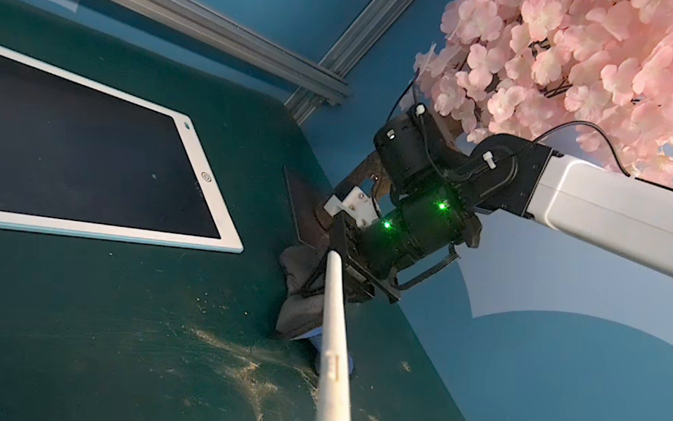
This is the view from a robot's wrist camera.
Q: From the camera, how far is pixel 100,310? No need to be exact.
A: 0.34 m
Q: I'd like to know which is nearer the camera: pixel 457,333 or the white tablet at pixel 82,146.
A: the white tablet at pixel 82,146
Q: How much greater is the camera distance to pixel 87,186 than to pixel 37,391? No need to be exact.
A: 0.12 m
Q: 0.36 m — is pixel 655,369 closer than that to the camera? True or false?
A: false
Q: Distance of pixel 409,215 from the lens? No need to be exact.
A: 0.45 m
